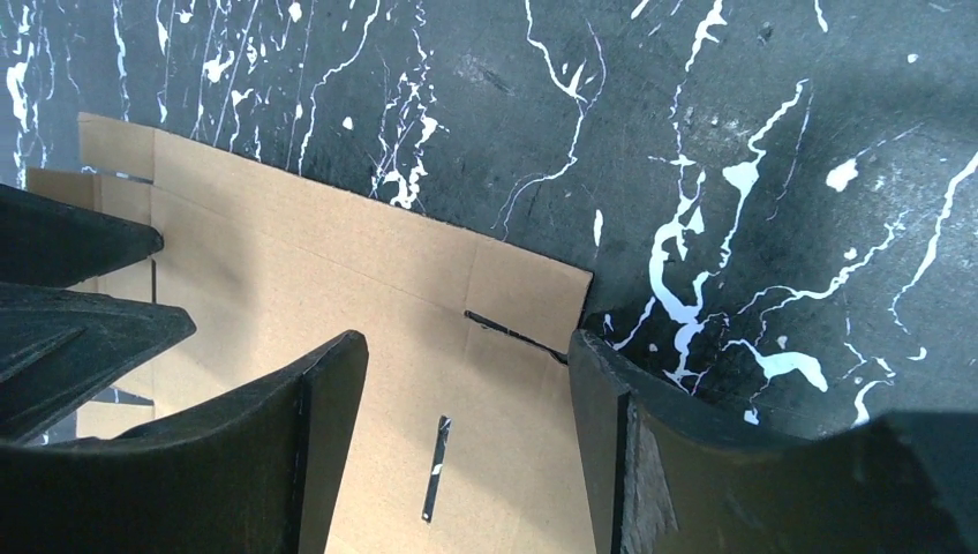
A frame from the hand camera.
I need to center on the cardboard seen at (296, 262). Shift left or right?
left
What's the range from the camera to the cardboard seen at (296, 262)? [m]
0.211 m
